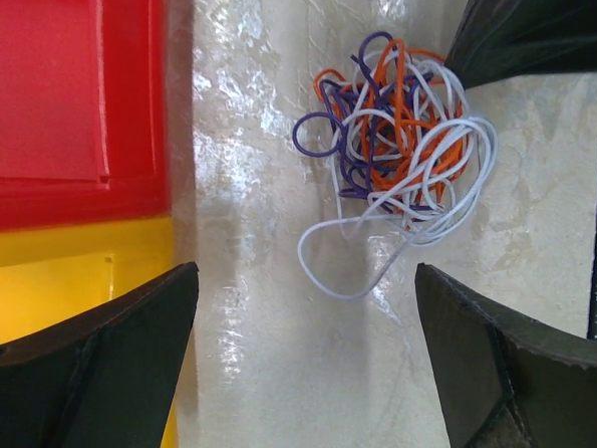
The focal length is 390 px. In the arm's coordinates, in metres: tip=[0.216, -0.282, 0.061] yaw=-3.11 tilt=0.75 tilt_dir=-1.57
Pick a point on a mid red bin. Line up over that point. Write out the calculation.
Mid red bin: pixel (101, 117)
Spot straight below the gripper: (306, 249)
Gap right in the image ≈ -0.073 m
Gap up in the image ≈ 0.057 m
Image right, in the arm's axes = (cos(yaw), sin(yaw)) = (cos(-3.11), sin(-3.11)) = (-1.000, -0.032)
Image up, in the arm's axes = (-sin(yaw), cos(yaw)) = (0.032, -1.000)
Move = gap right * image right + gap up * image up = -0.073 * (-1.000, -0.032) + 0.057 * (0.032, -1.000) = (0.075, -0.055) m
Target = tip + move = (0.216, -0.282) + (0.075, -0.055) = (0.291, -0.337) m
Distance to move = sqrt(0.075^2 + (-0.055)^2) = 0.093 m
Lined up before moving (within 0.02 m)? 0.093 >= 0.02, so no
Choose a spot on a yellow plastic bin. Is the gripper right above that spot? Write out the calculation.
Yellow plastic bin: pixel (61, 271)
Spot straight below the gripper: (306, 249)
Gap right in the image ≈ -0.116 m
Gap up in the image ≈ -0.009 m
Image right, in the arm's axes = (cos(yaw), sin(yaw)) = (cos(-3.11), sin(-3.11)) = (-1.000, -0.032)
Image up, in the arm's axes = (-sin(yaw), cos(yaw)) = (0.032, -1.000)
Move = gap right * image right + gap up * image up = -0.116 * (-1.000, -0.032) + (-0.009) * (0.032, -1.000) = (0.116, 0.013) m
Target = tip + move = (0.216, -0.282) + (0.116, 0.013) = (0.332, -0.269) m
Distance to move = sqrt(0.116^2 + 0.013^2) = 0.117 m
Lined up (within 0.02 m)? 0.117 >= 0.02, so no
